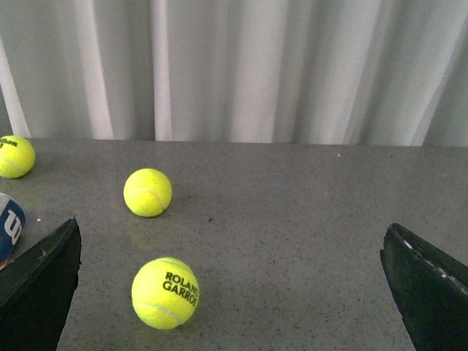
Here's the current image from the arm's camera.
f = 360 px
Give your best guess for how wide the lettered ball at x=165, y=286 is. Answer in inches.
~2.6 inches
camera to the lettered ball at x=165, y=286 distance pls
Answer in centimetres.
~34.5 centimetres
